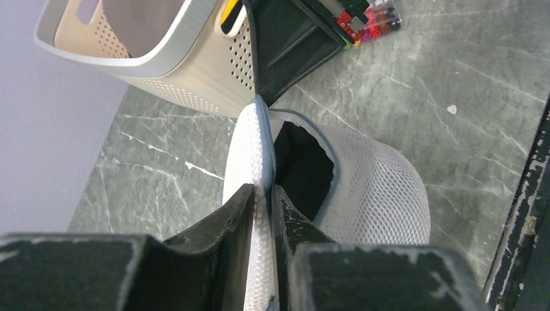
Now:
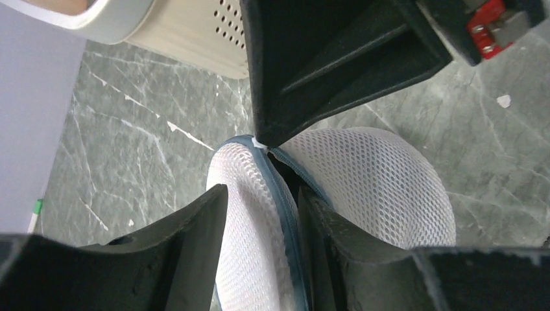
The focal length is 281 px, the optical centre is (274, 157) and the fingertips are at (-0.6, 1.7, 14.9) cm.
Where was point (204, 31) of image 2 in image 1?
[224, 72]
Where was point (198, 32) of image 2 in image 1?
[219, 73]
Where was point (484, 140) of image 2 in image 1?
[444, 140]
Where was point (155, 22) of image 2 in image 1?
[191, 63]
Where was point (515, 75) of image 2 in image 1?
[456, 90]
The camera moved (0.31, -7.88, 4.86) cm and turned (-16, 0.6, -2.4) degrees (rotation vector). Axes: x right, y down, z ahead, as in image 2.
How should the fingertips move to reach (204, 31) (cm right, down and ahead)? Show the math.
Match in image 1: (224, 72)
Lens distortion: small
With the camera's turn undone = (224, 72) rotated by (16, -0.6, 2.4) degrees = (220, -27)
Disparity in y = -27 - 31 = -58 px
Pixels from centre = -27 - 157 = -184 px
Depth = (focal length · move down - pixels from centre · move ahead) / disparity = (281 · (-7.88) - (-184) · 4.86) / (-58) = (-2214.28 - (-894.24)) / (-58) = -1320.04 / (-58) = 22.8 cm
Right of the camera = (x - centre x) · depth / focal length = (204 - 274) · 22.8 / 281 = -5.7 cm
Down from the camera = (y - centre y) · depth / focal length = (31 - 157) · 22.8 / 281 = -10.2 cm
Offset = (right, down, depth) - fingertips = (-5.7, -10.2, 22.8) - (-0.6, 1.7, 14.9) = (-5.1, -11.9, 7.9) cm
Between the fingers? no
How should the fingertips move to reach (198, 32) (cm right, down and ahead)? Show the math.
Match in image 1: (219, 73)
Lens distortion: small
With the camera's turn undone = (219, 73) rotated by (16, -0.6, 2.4) degrees = (214, -26)
Disparity in y = -26 - 32 = -58 px
Pixels from centre = -26 - 157 = -183 px
Depth = (focal length · move down - pixels from centre · move ahead) / disparity = (281 · (-7.88) - (-183) · 4.86) / (-58) = (-2214.28 - (-889.38)) / (-58) = -1324.9 / (-58) = 22.8 cm
Right of the camera ≈ -6.2 cm
Down from the camera ≈ -10.3 cm
Offset = (right, down, depth) - fingertips = (-6.2, -10.3, 22.8) - (-0.6, 1.7, 14.9) = (-5.6, -12.0, 7.9) cm
Between the fingers? no
